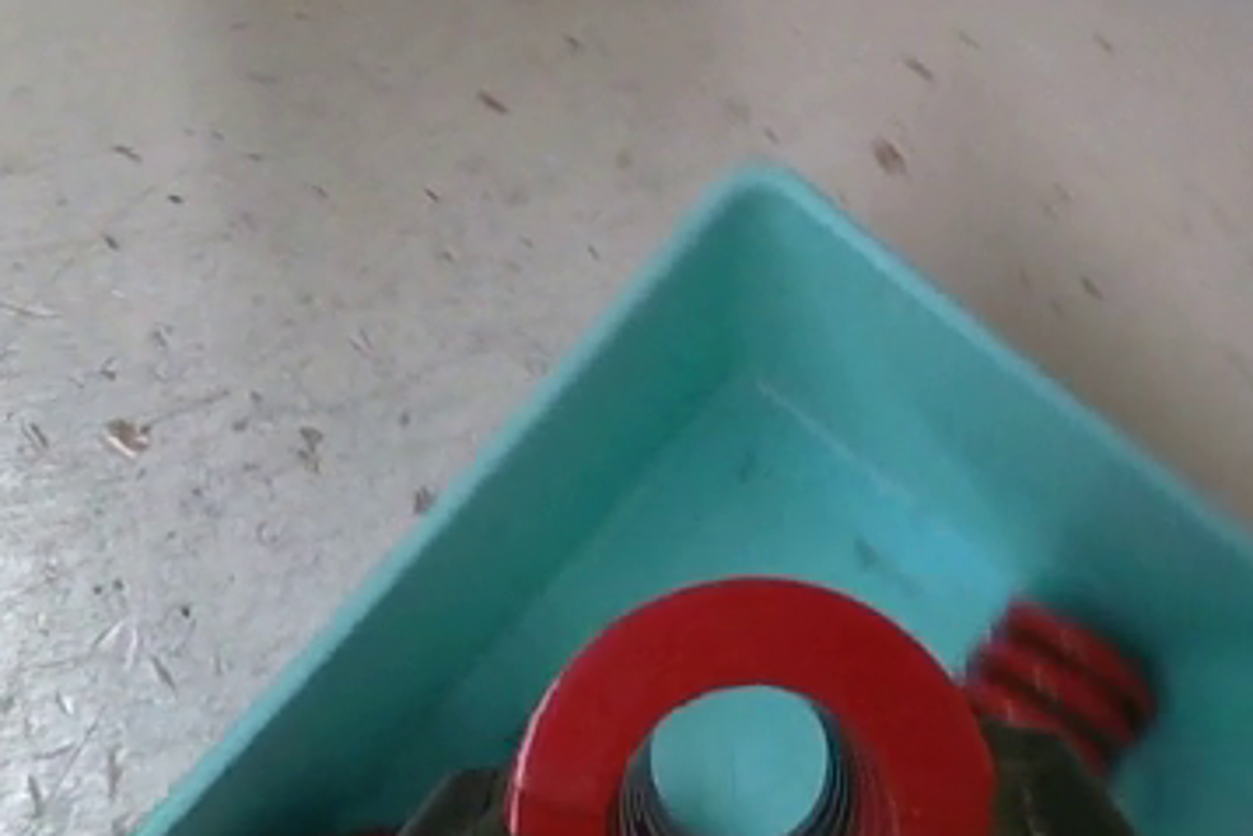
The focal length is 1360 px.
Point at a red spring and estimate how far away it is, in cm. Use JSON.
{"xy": [1044, 673], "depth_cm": 22.1}
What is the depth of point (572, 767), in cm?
8.6
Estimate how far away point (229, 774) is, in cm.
17.1
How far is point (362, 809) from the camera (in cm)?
21.9
